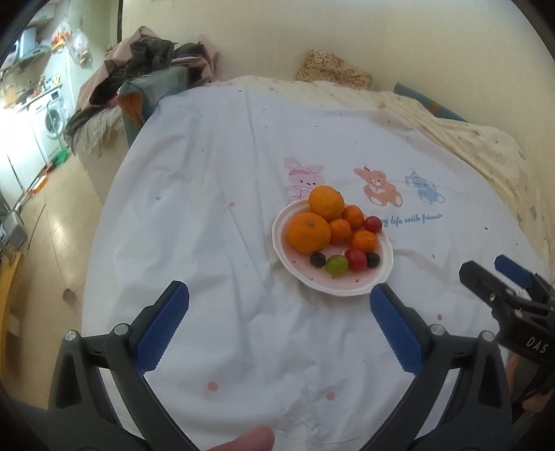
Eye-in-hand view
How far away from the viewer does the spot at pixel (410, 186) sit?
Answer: Close to 18 in.
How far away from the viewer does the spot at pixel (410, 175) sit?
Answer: Close to 20 in.
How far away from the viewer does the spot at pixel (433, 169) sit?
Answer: Close to 22 in.
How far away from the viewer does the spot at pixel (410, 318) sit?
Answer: Close to 3 in.
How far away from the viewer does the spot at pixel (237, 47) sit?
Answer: Close to 42 in.
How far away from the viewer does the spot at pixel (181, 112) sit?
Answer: Close to 17 in.
